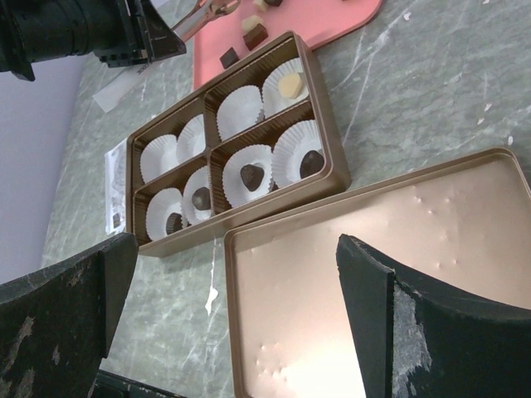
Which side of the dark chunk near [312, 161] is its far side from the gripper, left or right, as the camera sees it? right
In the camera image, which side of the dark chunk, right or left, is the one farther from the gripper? right
